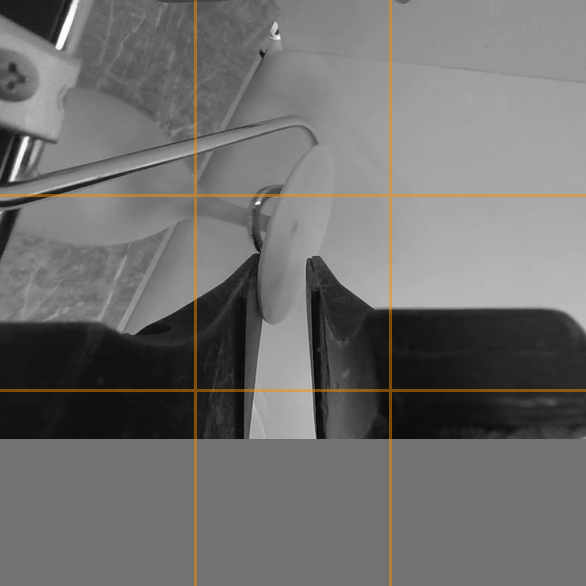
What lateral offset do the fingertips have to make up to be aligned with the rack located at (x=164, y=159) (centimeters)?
left by 2.7
